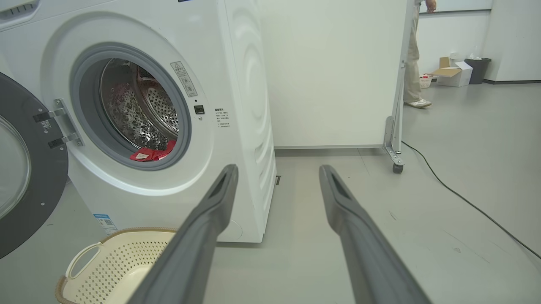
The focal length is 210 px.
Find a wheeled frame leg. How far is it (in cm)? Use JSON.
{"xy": [387, 140], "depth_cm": 98.2}
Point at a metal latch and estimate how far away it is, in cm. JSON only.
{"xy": [59, 113], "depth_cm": 50.2}
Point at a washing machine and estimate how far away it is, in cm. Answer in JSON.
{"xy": [132, 78], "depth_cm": 57.9}
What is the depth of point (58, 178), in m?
0.507
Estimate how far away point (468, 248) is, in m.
0.551
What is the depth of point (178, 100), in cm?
47.0
